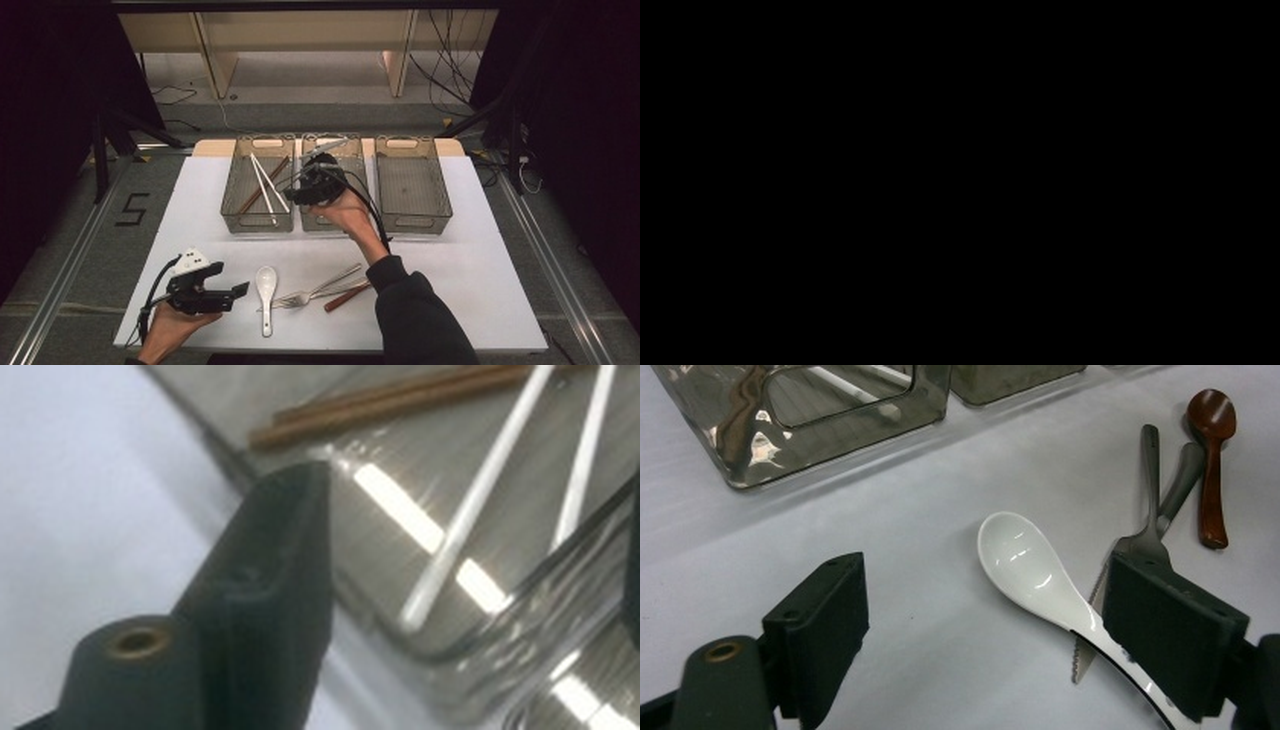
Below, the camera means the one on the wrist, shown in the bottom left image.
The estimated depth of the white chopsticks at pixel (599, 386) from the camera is 10.4 inches.
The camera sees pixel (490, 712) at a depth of 9.2 inches.
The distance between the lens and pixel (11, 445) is 13.5 inches.
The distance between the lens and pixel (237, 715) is 2.9 inches.
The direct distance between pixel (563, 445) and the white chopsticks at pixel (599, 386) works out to 1.1 inches.
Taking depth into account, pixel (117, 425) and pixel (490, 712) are 8.2 inches apart.
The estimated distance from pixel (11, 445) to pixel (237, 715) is 12.1 inches.
